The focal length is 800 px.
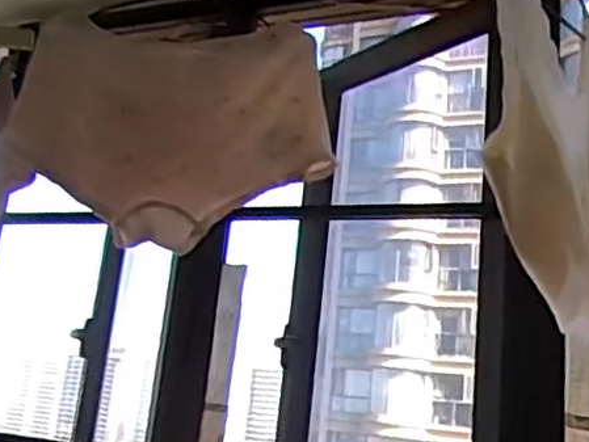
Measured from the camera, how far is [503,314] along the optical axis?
1.143 m

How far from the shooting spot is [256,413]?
4.621ft

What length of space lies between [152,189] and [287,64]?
0.192 meters

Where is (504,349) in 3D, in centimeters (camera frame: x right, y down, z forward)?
(29.1, 17.9, 113.9)

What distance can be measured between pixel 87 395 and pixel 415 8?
976 mm

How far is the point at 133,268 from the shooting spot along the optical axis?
179.4 cm

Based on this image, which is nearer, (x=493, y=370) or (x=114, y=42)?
(x=114, y=42)

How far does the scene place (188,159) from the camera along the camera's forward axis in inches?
30.77

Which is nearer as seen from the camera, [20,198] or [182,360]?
[182,360]

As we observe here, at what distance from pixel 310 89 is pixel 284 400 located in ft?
2.429

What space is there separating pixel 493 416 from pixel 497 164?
2.168 feet

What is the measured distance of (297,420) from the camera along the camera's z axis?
1.422 metres

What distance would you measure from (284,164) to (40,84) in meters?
0.246

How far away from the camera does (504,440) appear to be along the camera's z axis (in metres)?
1.118

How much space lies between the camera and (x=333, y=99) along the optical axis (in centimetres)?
162.5

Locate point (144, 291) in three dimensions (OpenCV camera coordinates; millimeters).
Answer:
(-347, 165, 1840)

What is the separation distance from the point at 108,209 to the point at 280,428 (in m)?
0.727

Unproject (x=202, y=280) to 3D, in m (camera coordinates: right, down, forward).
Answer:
(-0.149, 0.096, 1.293)

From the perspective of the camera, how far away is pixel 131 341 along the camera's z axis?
6.075 feet

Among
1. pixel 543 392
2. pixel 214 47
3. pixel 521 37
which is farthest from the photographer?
pixel 543 392

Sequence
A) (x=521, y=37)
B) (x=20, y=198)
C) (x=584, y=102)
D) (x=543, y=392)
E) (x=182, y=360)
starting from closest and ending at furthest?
(x=521, y=37) → (x=584, y=102) → (x=543, y=392) → (x=182, y=360) → (x=20, y=198)

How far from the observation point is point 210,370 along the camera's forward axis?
1.218 metres

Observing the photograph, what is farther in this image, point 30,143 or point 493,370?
point 493,370
